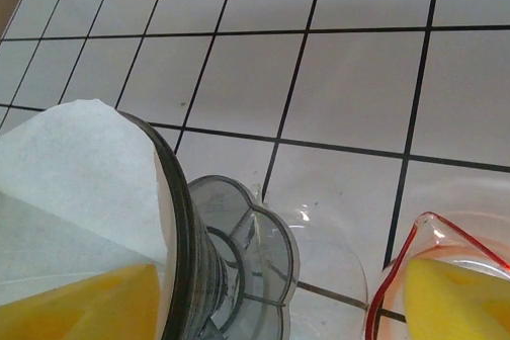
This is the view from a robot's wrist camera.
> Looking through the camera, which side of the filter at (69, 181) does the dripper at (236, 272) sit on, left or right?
right
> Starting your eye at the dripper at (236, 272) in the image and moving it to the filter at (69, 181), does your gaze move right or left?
left
